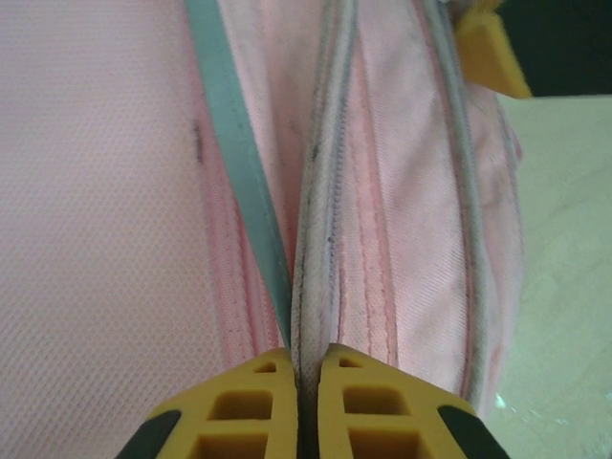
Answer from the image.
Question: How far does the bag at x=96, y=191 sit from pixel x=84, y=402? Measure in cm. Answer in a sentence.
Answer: Taking depth into account, pixel x=84, y=402 and the bag at x=96, y=191 are 5.6 cm apart.

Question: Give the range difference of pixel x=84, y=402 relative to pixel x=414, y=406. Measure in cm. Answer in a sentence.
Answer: Depth-wise, pixel x=84, y=402 exceeds pixel x=414, y=406 by 3.3 cm.

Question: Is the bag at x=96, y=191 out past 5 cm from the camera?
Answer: Yes.

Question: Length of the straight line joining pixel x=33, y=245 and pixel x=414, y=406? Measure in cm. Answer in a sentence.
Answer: The direct distance between pixel x=33, y=245 and pixel x=414, y=406 works out to 10.1 cm.

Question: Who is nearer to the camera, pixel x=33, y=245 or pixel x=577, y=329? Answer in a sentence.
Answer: Of pixel x=577, y=329 and pixel x=33, y=245, the one nearer the lens is pixel x=33, y=245.

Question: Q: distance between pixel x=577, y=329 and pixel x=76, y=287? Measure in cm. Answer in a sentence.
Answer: distance from pixel x=577, y=329 to pixel x=76, y=287 is roughly 28.6 cm

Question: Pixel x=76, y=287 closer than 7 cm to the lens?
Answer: No.

